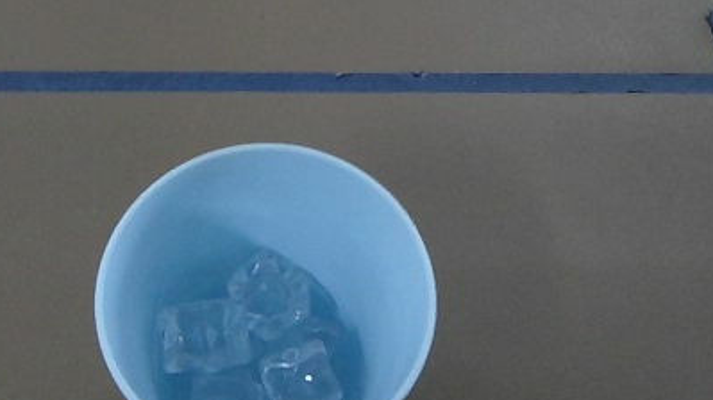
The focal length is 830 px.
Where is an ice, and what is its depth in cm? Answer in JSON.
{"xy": [304, 390], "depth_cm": 23.0}
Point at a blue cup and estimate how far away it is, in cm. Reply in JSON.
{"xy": [295, 200], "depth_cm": 22.4}
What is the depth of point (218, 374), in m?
0.233
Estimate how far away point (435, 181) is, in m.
0.304
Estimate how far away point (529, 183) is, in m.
0.307
